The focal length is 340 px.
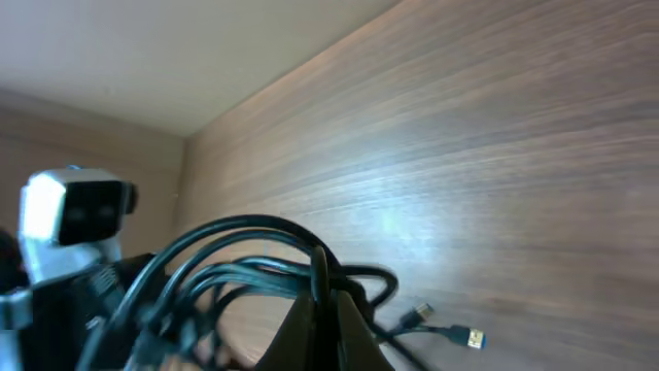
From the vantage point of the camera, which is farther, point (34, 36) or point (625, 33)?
point (34, 36)

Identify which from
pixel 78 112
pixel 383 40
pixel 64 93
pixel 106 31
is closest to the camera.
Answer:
pixel 383 40

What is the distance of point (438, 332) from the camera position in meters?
0.33

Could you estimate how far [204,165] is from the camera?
89.3 centimetres

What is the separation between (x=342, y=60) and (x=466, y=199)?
307 mm

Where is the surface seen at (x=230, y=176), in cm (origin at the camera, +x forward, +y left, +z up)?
(75.9, 21.8, 1.8)

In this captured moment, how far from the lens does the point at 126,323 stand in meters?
0.19

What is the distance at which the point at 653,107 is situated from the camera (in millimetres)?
243

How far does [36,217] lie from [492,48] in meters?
0.41

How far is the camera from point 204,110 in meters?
0.84

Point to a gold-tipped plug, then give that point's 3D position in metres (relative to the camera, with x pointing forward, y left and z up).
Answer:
[474, 336], at (0.309, -0.138, -0.141)

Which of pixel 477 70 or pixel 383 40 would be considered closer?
pixel 477 70

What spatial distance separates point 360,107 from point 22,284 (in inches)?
15.79

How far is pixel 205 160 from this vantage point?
89.3cm

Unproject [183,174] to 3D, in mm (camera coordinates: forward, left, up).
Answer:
(1004, 429, 31)

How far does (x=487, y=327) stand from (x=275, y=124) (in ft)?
1.61

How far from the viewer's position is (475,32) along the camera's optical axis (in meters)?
0.36

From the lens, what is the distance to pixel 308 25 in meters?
0.51
